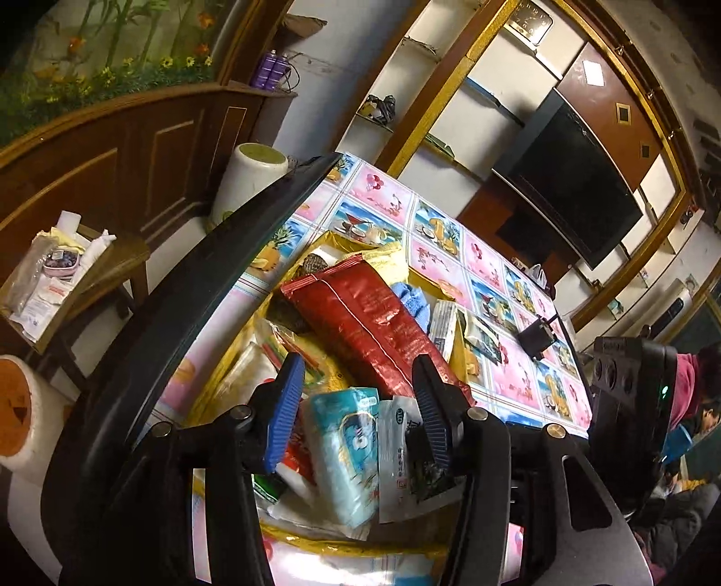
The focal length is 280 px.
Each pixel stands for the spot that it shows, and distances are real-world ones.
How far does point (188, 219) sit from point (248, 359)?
54.27 inches

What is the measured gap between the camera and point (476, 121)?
4.190ft

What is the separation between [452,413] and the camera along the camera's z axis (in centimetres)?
7.8

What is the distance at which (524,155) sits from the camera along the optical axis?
1.221 metres

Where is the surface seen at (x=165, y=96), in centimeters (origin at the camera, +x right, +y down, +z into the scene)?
(-62.1, -64.3, 55.9)

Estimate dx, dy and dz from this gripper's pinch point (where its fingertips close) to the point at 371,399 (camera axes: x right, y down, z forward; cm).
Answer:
(0.9, 2.4, 2.0)

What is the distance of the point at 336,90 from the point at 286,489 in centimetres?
174.3

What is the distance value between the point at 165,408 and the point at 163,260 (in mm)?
1155

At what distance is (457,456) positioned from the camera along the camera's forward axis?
0.064 m

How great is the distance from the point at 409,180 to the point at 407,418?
1647 mm

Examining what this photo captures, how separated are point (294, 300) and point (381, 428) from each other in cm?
11.1

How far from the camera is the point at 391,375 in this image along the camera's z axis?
0.182m

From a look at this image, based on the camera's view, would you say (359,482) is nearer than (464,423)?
No

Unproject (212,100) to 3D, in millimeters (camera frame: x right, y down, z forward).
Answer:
(-608, -817, 835)

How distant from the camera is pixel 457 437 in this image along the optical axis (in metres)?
0.069

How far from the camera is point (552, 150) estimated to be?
115.0cm

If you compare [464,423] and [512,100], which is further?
[512,100]

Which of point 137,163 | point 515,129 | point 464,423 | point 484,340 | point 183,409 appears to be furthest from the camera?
point 515,129

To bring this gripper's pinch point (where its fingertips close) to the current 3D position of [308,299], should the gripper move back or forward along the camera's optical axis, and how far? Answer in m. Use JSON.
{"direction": "forward", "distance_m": 0.073}

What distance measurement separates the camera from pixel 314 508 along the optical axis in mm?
111

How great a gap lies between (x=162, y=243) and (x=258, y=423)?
1.347m

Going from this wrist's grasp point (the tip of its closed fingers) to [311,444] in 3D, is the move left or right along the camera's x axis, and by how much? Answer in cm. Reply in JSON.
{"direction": "left", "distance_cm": 2.2}

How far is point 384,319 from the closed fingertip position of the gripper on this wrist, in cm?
8.4

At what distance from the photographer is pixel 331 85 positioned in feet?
4.182

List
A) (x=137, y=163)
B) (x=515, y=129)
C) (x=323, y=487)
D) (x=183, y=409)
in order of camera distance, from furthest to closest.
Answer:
(x=515, y=129), (x=137, y=163), (x=183, y=409), (x=323, y=487)

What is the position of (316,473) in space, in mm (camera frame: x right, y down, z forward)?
(-20, 87, 115)

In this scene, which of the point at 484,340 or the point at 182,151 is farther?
the point at 182,151
